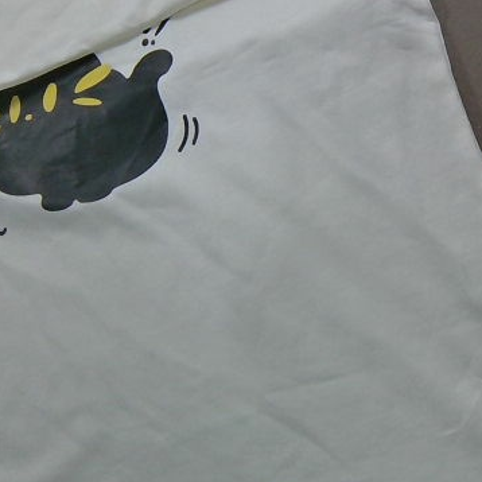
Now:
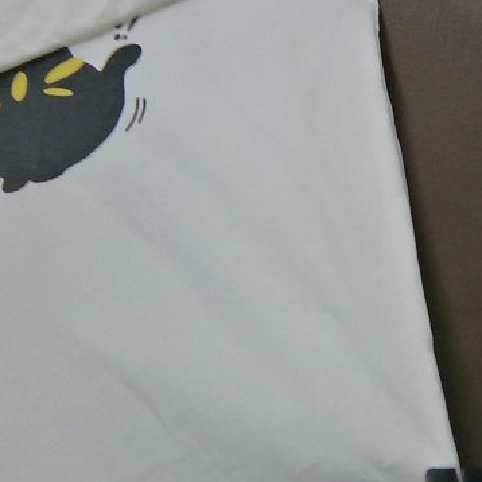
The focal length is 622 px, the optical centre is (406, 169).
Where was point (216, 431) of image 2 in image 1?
out of view
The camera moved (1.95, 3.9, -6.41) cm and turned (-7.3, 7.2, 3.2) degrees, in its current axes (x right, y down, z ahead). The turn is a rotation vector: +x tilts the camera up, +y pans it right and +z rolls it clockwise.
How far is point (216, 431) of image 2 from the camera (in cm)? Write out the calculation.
Match in image 1: out of view, so can't triangulate
Depth: about 34.9 cm
